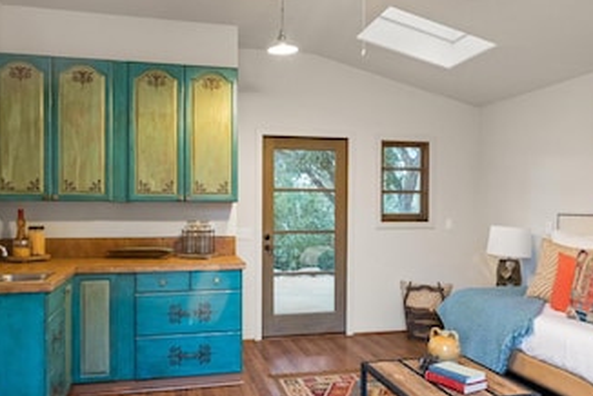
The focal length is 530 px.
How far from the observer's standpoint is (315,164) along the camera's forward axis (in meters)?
5.28

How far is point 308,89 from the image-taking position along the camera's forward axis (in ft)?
17.2

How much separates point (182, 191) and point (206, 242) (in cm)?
45

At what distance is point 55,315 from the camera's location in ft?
9.99

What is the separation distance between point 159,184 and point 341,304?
2296 millimetres

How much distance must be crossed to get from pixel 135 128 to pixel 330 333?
2756 mm

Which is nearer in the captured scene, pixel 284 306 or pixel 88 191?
pixel 88 191

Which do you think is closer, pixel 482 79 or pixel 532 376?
pixel 532 376

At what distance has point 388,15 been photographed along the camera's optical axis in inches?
182

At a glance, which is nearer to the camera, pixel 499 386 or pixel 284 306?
pixel 499 386

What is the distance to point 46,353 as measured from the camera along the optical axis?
285 centimetres

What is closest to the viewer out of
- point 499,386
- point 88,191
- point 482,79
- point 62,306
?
point 499,386

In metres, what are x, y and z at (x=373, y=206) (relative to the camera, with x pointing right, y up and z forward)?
(0.79, -0.10, 5.36)

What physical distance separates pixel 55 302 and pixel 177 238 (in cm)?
133

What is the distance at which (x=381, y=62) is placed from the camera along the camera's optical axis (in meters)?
5.14

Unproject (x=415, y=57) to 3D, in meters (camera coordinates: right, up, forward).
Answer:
(1.07, 1.25, 4.85)

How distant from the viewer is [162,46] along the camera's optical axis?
14.1ft

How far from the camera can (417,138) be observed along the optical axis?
18.2 ft

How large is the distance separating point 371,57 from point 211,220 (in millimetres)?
2183

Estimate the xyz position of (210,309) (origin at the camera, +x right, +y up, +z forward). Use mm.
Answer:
(-610, -800, 3692)

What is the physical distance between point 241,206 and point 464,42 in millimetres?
2466

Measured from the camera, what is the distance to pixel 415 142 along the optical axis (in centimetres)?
556

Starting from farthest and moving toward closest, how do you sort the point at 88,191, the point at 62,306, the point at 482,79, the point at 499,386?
the point at 482,79, the point at 88,191, the point at 62,306, the point at 499,386
